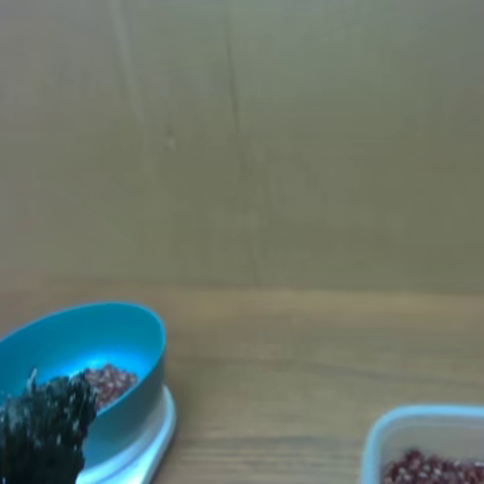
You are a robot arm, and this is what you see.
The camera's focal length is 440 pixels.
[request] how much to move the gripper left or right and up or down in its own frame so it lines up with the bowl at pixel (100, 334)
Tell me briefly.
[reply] Go 21.3 cm to the left and 20.0 cm down.
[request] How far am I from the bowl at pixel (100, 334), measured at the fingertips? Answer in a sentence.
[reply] The bowl at pixel (100, 334) lies roughly 41.1 cm from the fingertips.
